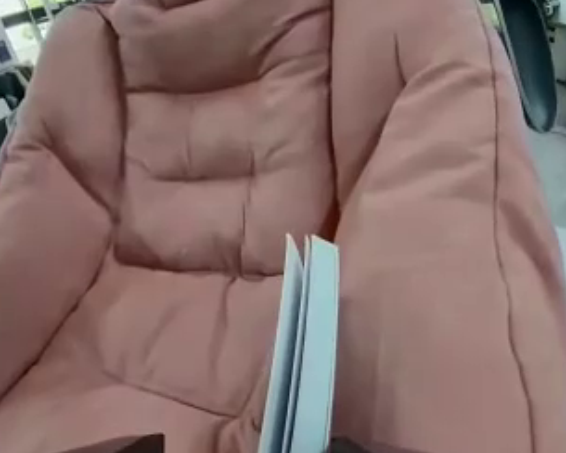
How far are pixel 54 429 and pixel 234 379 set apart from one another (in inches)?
8.10

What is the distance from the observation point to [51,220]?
326 mm

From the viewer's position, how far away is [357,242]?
7.63 inches

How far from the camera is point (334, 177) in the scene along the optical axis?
35.6 cm

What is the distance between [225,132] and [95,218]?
0.240 meters

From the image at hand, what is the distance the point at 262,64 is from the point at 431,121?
0.892 feet

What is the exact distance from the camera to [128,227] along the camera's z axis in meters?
0.408

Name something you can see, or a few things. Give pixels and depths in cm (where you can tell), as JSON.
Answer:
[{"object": "thin pale book", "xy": [292, 448]}, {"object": "pink chair cushion", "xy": [199, 190], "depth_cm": 41.8}]

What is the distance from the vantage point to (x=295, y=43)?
36.6 cm

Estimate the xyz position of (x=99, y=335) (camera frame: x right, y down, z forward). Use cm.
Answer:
(-23.1, 12.6, 28.9)

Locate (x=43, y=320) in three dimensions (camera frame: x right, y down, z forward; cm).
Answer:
(-30.4, 10.2, 26.9)

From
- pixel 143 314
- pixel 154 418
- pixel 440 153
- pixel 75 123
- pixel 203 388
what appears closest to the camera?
pixel 440 153

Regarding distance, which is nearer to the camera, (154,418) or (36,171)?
(154,418)

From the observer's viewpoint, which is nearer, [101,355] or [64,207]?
[101,355]

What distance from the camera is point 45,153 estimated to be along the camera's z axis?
0.352 m

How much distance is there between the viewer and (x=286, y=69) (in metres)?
0.377

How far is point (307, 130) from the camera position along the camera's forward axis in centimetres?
36.3

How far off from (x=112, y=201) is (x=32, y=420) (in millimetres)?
342
